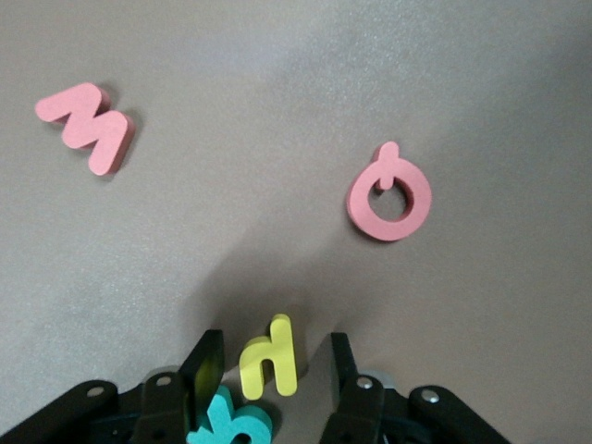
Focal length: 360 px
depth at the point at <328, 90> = 14.4 centimeters
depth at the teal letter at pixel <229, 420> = 15.0 centimeters
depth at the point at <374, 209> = 15.0 centimeters
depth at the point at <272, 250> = 15.1 centimeters
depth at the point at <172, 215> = 14.8 centimeters
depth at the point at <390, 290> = 15.4 centimeters
